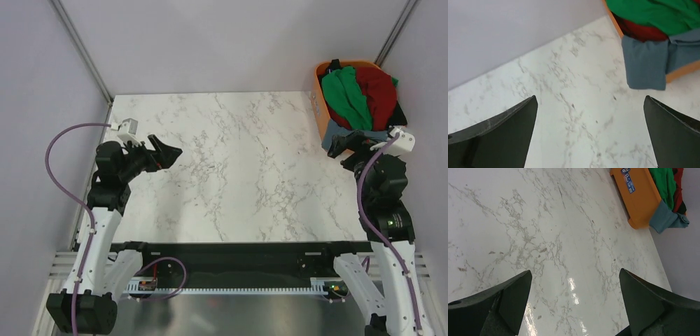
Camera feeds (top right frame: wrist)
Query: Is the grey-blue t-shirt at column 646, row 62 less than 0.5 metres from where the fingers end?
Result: yes
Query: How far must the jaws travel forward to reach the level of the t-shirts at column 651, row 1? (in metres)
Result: 0.299 metres
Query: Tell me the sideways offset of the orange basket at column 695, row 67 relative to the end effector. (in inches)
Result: right 9.2 inches
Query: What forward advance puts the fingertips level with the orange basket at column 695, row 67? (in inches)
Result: 8.1 inches
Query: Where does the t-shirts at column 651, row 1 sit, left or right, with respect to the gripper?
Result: right
